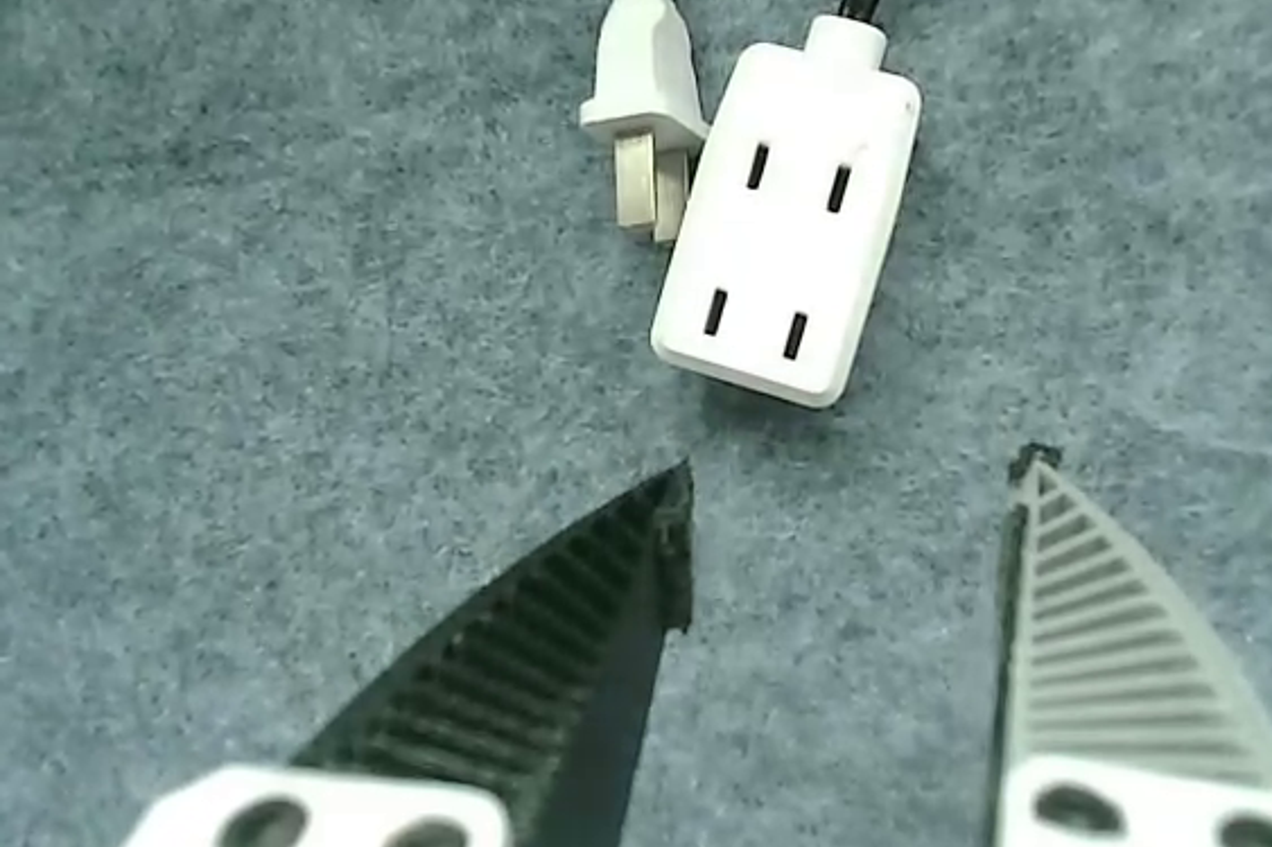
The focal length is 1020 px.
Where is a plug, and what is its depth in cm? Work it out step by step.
Position in the image: (791, 220)
Endpoints: (740, 384), (848, 20)
Size in pixels = √((848 - 740)² + (384 - 20)²) = 380 px
Physical size ≈ 5.6 cm
Distance from the camera = focal length × physical size / size in pixels = 1020 × 5.6 / 380 = 15.0 cm
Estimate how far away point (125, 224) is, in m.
0.187
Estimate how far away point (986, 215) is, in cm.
15.9
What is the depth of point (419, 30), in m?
0.175
